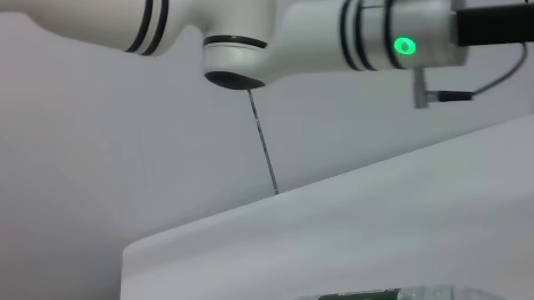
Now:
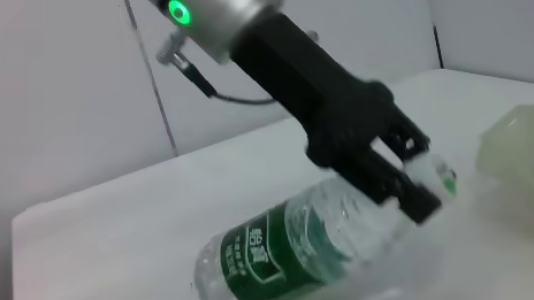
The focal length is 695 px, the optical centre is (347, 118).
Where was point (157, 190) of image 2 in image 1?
[255, 227]
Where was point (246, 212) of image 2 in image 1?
[338, 255]
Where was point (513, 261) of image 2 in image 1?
out of view
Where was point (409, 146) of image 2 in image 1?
moved
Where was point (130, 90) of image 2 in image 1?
[235, 129]
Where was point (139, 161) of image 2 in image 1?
[241, 197]
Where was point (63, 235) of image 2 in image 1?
[167, 267]
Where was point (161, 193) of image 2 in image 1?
[259, 231]
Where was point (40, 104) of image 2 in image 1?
[153, 140]
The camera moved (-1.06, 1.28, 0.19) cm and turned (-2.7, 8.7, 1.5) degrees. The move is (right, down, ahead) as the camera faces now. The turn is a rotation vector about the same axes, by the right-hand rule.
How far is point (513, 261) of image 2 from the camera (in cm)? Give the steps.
Same point in image 1: out of view, so can't triangulate
Depth by eye ≈ 45.6 cm
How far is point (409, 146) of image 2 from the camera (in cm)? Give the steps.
Same point in image 1: it moved, so can't triangulate
Depth by eye ≈ 40.6 cm
